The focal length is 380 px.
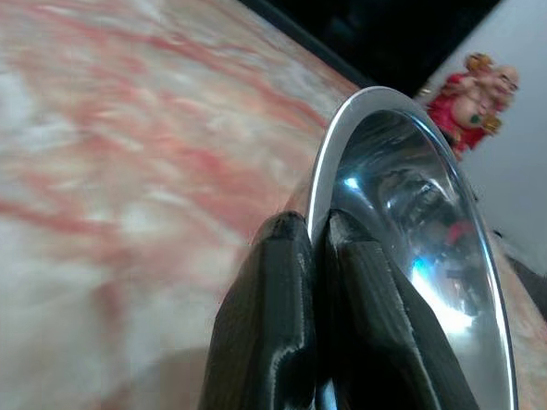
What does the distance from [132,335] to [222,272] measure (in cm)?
6.8

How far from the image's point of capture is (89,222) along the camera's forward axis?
19.9 centimetres

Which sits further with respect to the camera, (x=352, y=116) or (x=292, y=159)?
(x=292, y=159)

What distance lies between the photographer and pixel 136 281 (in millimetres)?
189

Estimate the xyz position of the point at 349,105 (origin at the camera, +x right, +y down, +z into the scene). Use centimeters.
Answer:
(2.4, -3.1, 11.8)

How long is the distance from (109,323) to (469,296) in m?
0.180

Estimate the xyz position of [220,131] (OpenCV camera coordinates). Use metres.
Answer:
(-0.048, -0.066, 0.343)

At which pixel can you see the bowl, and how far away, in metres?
(417, 256), 0.198 metres

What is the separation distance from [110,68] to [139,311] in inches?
8.81

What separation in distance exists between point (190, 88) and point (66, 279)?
0.809 feet

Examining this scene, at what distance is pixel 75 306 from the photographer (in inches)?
6.48

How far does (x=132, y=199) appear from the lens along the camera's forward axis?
22.7 centimetres

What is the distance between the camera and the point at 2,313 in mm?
148

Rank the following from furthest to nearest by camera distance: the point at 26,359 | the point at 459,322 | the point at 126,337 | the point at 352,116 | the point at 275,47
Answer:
the point at 275,47 → the point at 459,322 → the point at 126,337 → the point at 26,359 → the point at 352,116

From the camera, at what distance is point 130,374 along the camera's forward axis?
15.8 centimetres

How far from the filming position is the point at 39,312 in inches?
6.11

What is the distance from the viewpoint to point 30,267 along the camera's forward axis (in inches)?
6.51
